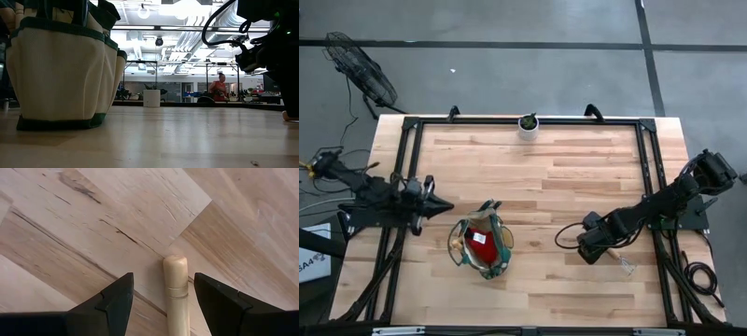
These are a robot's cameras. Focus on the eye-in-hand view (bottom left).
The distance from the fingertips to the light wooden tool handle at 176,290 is 0.011 m.
